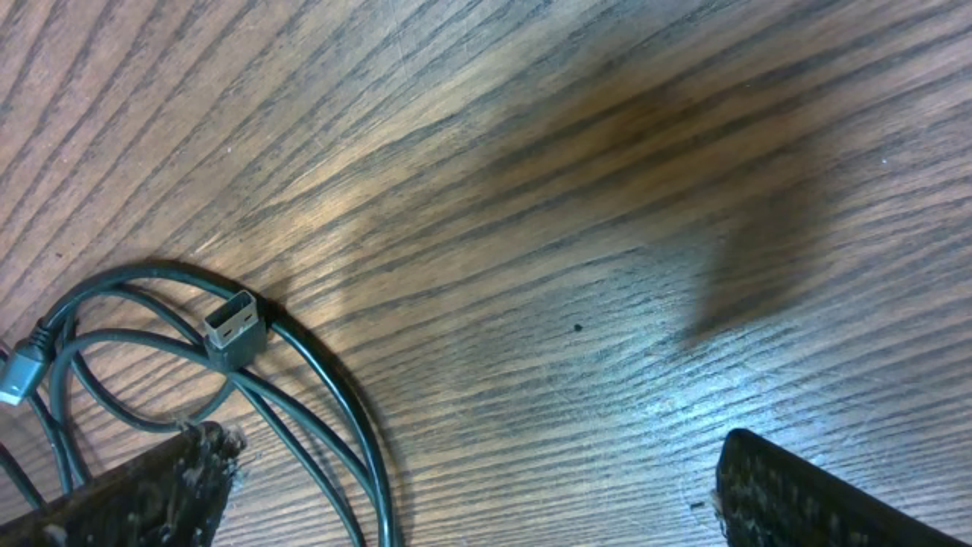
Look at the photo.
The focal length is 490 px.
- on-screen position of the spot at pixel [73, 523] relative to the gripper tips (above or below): below
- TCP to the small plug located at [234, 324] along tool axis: 1.5 in
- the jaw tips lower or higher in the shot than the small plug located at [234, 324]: lower
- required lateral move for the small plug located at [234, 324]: left
